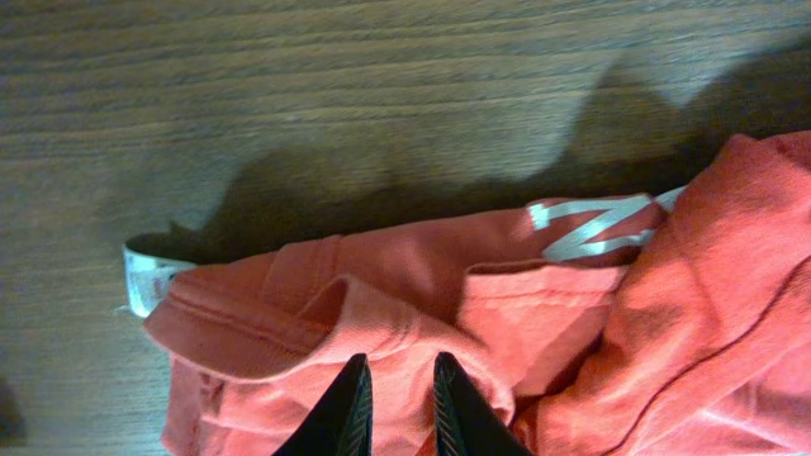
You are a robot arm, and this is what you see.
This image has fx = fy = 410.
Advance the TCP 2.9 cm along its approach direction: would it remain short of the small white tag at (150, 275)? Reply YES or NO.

YES

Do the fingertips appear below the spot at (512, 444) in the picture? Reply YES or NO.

NO.

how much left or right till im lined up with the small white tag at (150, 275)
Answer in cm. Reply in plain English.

Measured left/right from the fingertips, the small white tag at (150, 275) sits 10.1 cm to the left.

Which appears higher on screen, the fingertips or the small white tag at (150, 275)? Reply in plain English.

The small white tag at (150, 275) is higher in the image.

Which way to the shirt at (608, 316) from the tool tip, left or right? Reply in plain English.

Aligning the TCP with the shirt at (608, 316) requires a shift to the right.

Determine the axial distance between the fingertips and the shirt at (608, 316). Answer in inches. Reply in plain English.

The along-axis distance from the fingertips to the shirt at (608, 316) works out to 1.8 in.

